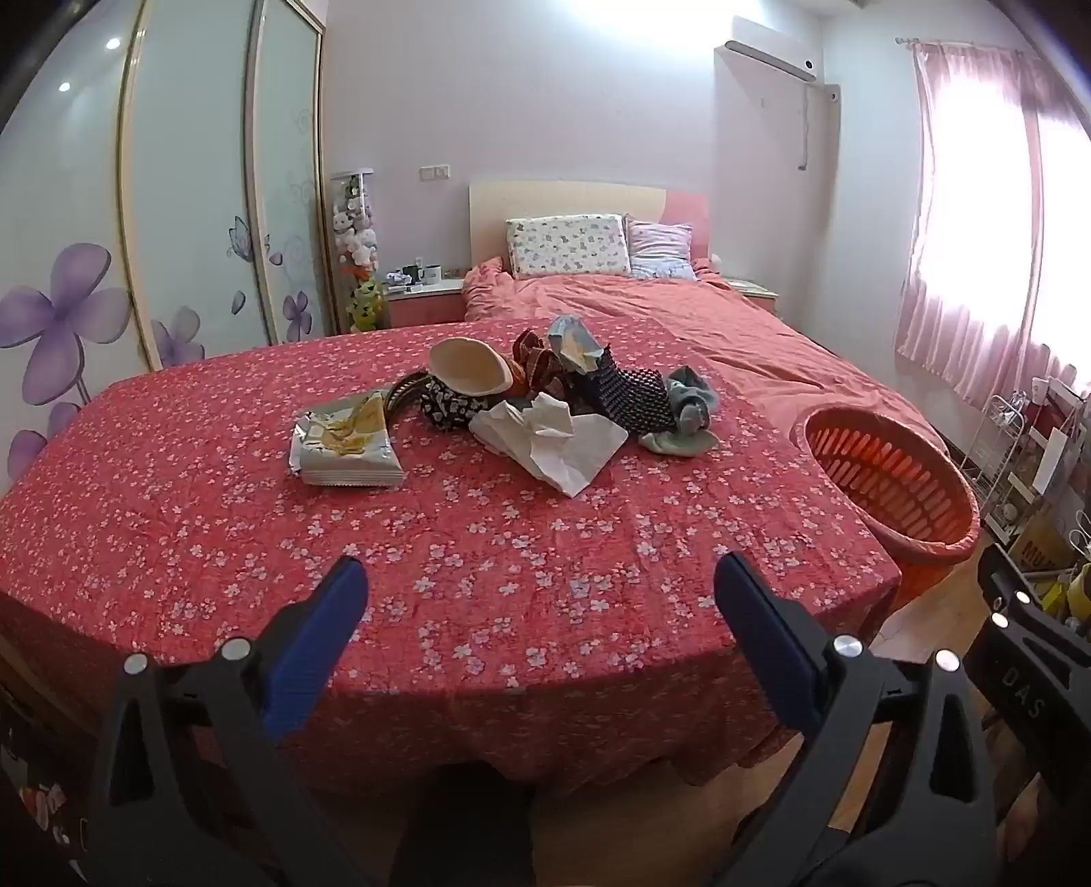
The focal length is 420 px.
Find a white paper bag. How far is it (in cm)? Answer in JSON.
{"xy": [562, 447], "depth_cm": 32.7}
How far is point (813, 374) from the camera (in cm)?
117.5
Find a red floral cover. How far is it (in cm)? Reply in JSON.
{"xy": [547, 636], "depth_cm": 21.3}
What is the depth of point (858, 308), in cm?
222.4
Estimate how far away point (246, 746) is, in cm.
4.0
